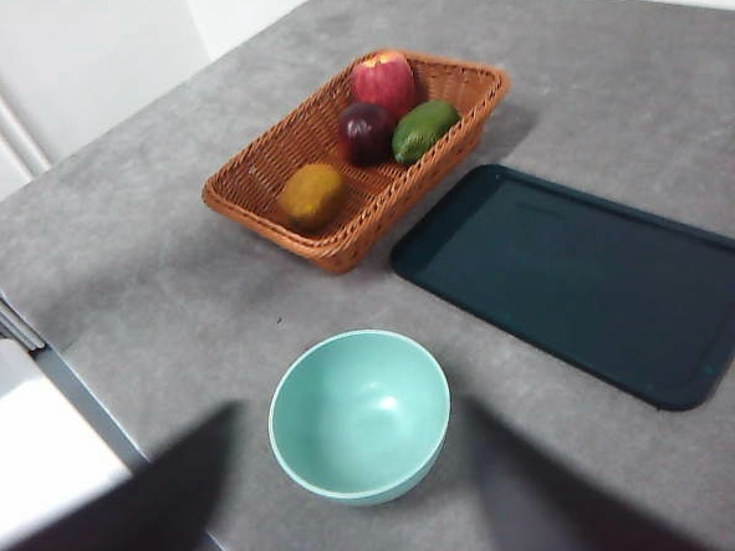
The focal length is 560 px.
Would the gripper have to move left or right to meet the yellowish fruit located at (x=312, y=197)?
Left
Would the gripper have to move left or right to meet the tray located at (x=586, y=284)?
Right
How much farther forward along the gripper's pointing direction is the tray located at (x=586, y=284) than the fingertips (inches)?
12.2 inches
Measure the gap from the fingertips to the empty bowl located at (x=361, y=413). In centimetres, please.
29.8 centimetres
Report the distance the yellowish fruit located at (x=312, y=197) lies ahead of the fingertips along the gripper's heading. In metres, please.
0.403 metres
